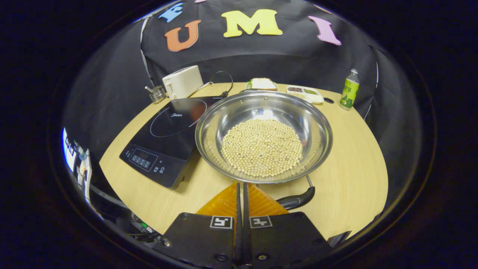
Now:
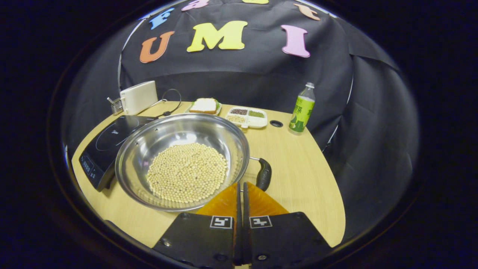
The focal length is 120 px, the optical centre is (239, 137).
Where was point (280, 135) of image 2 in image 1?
[335, 110]
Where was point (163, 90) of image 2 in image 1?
[207, 74]
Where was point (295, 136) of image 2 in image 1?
[346, 111]
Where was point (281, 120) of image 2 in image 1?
[331, 97]
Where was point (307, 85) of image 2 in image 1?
[352, 70]
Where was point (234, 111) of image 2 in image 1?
[291, 89]
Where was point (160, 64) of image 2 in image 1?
[195, 50]
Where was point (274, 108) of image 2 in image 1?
[319, 87]
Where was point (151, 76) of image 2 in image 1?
[187, 62]
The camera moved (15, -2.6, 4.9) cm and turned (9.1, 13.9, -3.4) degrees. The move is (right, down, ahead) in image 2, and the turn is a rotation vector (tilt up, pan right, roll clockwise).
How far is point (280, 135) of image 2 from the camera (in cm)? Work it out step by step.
Same point in image 1: (335, 110)
Lens distortion: too large to triangulate
Estimated depth ≈ 39.9 cm
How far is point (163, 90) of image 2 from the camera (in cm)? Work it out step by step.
Same point in image 1: (207, 74)
Lens distortion: too large to triangulate
Estimated depth ≈ 67.4 cm
